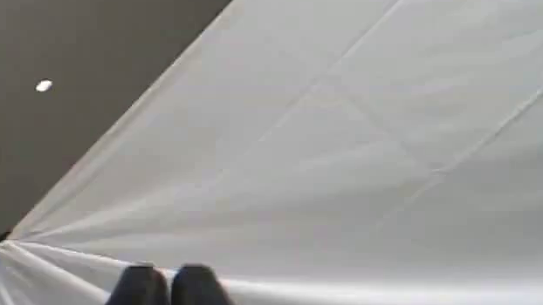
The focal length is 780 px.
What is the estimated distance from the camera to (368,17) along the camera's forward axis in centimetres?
142.4

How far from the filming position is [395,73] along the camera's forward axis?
1.405 metres

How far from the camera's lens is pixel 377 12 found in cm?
142.3

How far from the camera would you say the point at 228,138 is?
4.833ft

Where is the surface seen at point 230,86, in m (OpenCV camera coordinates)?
(-0.076, -0.125, 1.482)

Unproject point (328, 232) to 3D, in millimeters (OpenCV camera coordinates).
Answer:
(99, 141, 1400)

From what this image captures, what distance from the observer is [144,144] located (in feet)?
4.928

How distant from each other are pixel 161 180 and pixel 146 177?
3.1 cm

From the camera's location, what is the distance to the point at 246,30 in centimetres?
148.7

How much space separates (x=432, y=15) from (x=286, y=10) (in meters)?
0.252

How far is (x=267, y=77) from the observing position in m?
1.465

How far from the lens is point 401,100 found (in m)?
1.399

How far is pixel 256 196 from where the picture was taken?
143.2 centimetres

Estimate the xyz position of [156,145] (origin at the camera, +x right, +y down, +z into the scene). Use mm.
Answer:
(-222, -15, 1501)
